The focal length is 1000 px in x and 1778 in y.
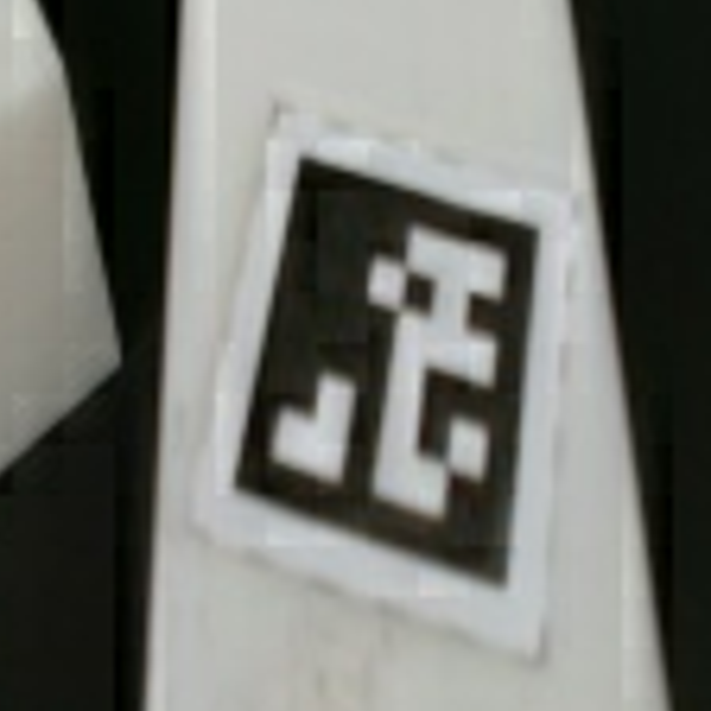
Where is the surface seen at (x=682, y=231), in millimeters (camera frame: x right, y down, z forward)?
(61, -13, 190)

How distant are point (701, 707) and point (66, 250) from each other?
4.24 inches

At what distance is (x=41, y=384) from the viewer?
0.537ft

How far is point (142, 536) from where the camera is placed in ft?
0.53

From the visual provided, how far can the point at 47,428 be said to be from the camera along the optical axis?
168mm

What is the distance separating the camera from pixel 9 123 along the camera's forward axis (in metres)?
0.14

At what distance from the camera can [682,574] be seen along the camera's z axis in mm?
167

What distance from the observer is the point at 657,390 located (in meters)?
0.18

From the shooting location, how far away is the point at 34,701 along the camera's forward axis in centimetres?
15.2

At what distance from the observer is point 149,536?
162mm

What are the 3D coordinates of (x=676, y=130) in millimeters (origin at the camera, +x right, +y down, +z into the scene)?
(62, -24, 197)

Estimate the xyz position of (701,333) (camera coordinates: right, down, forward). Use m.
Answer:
(0.062, -0.002, 0.182)

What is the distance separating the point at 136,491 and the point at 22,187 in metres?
0.03

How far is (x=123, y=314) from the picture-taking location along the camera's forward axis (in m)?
0.18

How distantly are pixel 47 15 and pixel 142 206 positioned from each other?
1.29 inches

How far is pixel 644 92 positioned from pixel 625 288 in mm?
28
